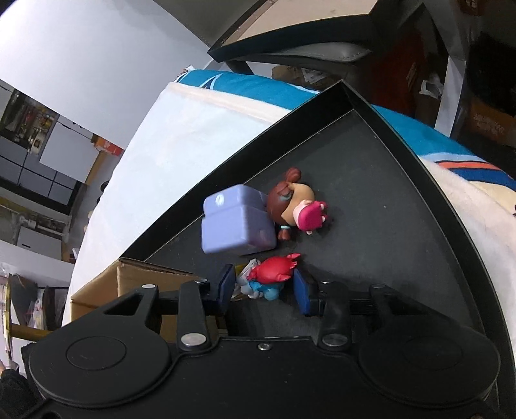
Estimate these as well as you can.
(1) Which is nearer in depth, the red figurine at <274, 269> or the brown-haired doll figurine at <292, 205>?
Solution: red figurine
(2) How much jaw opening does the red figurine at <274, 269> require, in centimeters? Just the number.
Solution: 1.5
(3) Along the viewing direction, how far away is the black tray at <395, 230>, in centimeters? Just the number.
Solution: 13.9
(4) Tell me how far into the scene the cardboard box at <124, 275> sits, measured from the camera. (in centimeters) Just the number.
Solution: 12.9
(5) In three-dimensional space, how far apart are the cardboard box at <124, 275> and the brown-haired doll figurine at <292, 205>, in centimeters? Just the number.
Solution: 11.8
